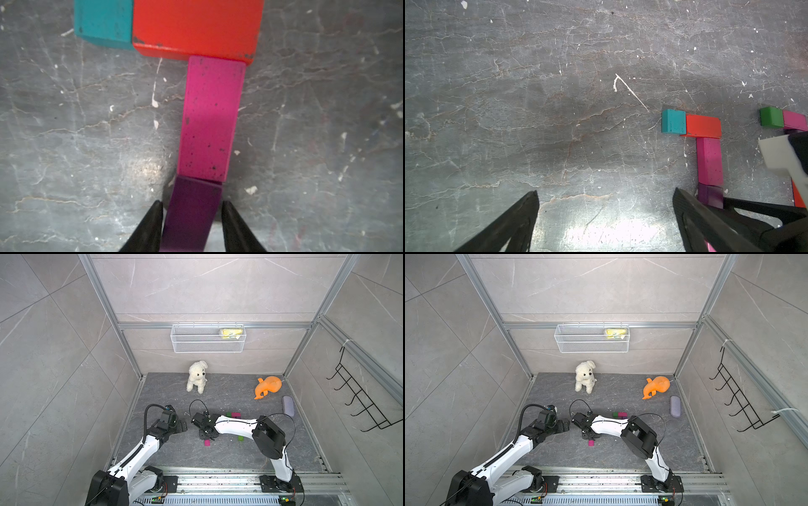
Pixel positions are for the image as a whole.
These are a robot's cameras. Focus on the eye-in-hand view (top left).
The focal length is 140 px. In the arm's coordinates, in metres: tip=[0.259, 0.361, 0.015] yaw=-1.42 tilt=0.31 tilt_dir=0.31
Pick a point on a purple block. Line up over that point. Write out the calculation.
Purple block: at (191, 209)
Going straight down, the gripper lands at: (195, 206)
Offset right in the picture: about -0.001 m
Offset up in the picture: about 0.005 m, after correcting for the viewing angle (in raw pixels, the point is below the landing spot)
Picture right, in the arm's axes = (cos(yaw), sin(yaw)) = (cos(-1.42), sin(-1.42)) = (0.150, -0.989)
Picture up, in the arm's axes = (-sin(yaw), cos(yaw)) = (0.989, 0.150)
Move = offset right * picture right + offset up * picture up = -0.001 * (0.150, -0.989) + 0.005 * (0.989, 0.150) = (0.005, 0.002) m
Goal = tip + move = (0.259, 0.361) + (0.005, 0.002) = (0.264, 0.363) m
Distance to move = sqrt(0.005^2 + 0.002^2) = 0.005 m
Lined up before the move (within 0.02 m)? 0.005 < 0.02, so yes
